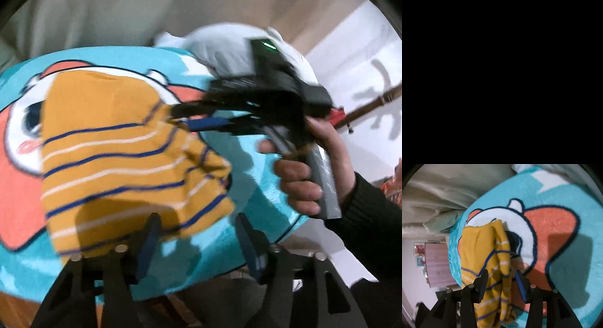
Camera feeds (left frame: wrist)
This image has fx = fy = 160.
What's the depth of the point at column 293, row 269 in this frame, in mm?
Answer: 59 millimeters.
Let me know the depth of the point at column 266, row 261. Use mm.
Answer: 70 millimeters.
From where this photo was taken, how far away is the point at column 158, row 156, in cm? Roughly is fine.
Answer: 19 centimeters.
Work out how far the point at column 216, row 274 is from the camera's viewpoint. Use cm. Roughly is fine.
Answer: 19 centimeters.
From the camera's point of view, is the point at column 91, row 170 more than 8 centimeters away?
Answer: Yes.
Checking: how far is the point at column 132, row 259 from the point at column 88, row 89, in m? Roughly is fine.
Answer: 0.20 meters.
